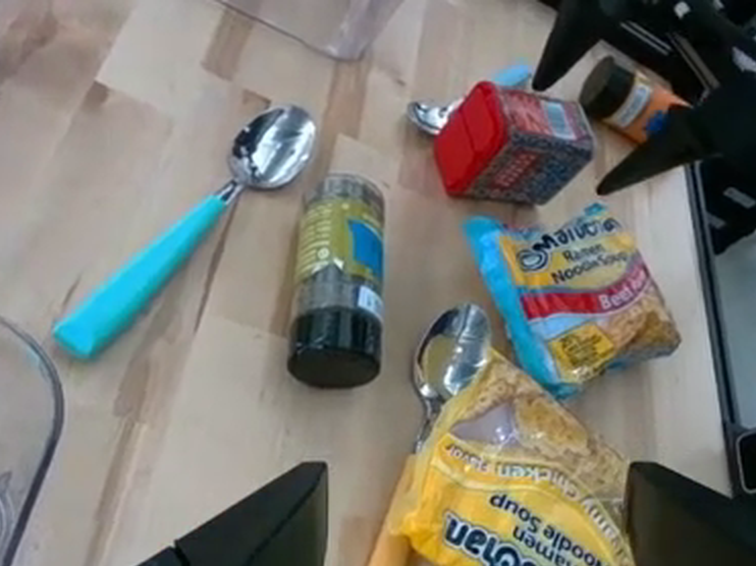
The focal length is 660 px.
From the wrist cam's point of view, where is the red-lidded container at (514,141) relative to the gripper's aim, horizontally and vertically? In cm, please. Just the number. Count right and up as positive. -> (4.4, 5.1)
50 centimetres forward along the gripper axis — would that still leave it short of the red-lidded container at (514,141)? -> no
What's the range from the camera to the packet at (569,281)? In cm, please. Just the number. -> 39.9
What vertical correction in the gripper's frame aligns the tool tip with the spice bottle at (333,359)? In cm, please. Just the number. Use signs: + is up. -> -4.2
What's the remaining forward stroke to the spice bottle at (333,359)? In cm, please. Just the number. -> 18.8
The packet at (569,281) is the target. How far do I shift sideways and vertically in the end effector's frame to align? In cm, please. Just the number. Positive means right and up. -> (7.7, -2.9)
